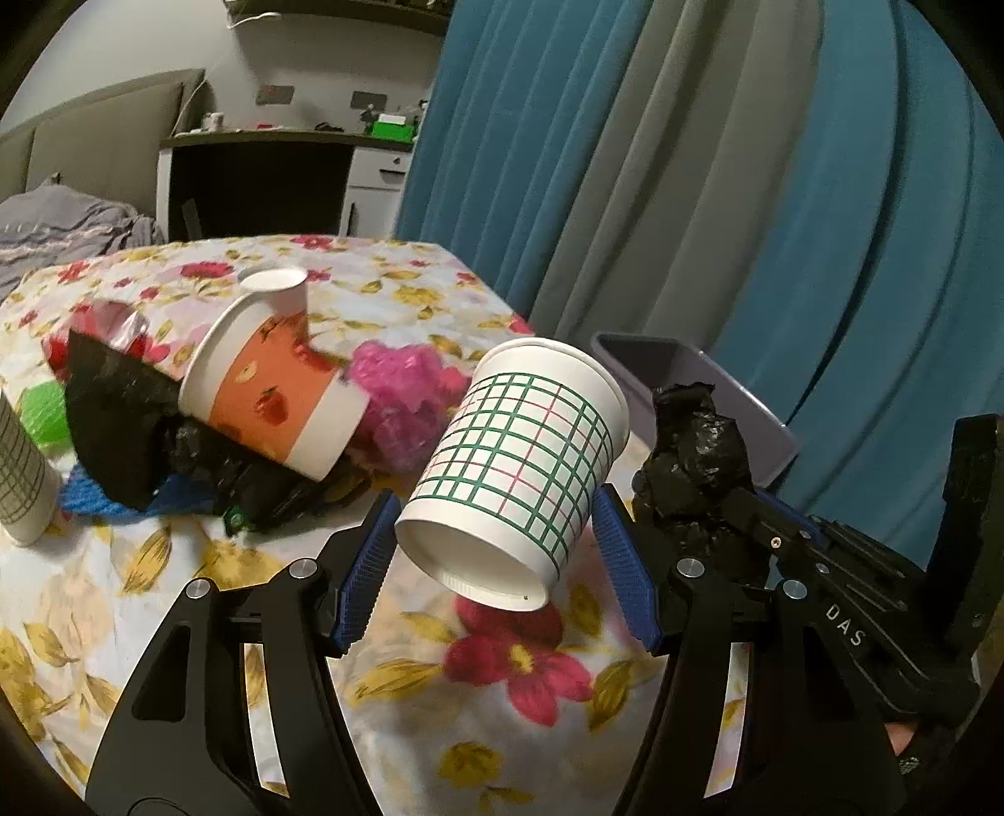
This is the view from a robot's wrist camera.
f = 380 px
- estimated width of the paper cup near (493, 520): 2.0 inches
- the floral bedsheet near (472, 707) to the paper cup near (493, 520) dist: 4.5 inches
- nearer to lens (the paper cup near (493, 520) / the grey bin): the paper cup
